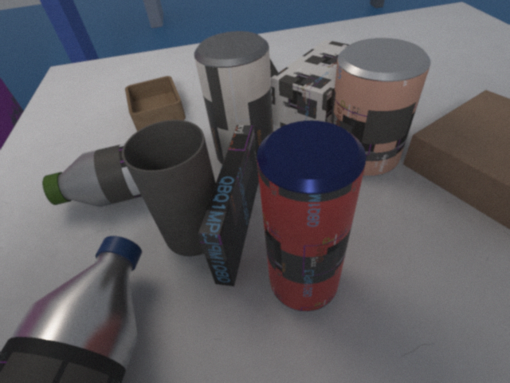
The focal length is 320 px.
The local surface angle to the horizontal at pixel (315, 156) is 0°.
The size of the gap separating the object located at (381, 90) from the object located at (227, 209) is 7.9cm.
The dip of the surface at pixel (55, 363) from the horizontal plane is 27°.
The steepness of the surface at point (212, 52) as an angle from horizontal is 0°.
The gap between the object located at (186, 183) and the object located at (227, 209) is 0.4cm.
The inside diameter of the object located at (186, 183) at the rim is 5.5cm.
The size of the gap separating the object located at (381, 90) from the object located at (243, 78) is 5.9cm.
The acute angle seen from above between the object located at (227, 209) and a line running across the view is 80°.
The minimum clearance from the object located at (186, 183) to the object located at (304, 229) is 5.3cm.
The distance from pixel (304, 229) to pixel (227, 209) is 7.3cm.
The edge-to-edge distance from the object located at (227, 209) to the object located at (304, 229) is 2.7cm.
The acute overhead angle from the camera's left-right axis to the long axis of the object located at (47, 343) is 82°.
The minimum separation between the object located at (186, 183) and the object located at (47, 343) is 2.2cm.
